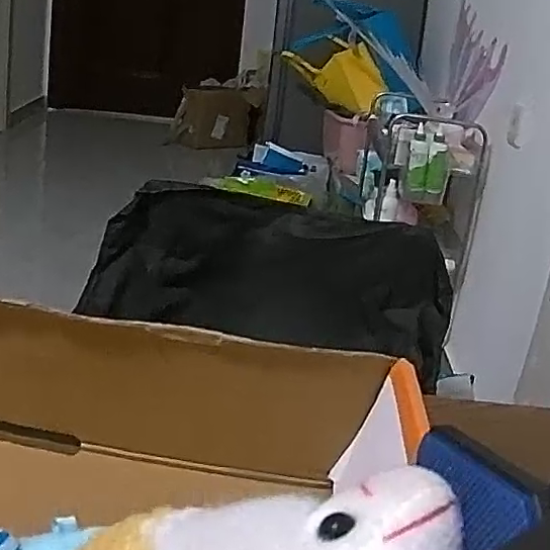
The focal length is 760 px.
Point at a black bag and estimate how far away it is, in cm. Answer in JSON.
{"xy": [198, 256], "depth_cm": 109.3}
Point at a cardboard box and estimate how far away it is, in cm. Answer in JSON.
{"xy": [40, 410], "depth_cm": 33.5}
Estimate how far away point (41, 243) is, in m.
2.633
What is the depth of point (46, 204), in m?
3.003
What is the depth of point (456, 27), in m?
2.110
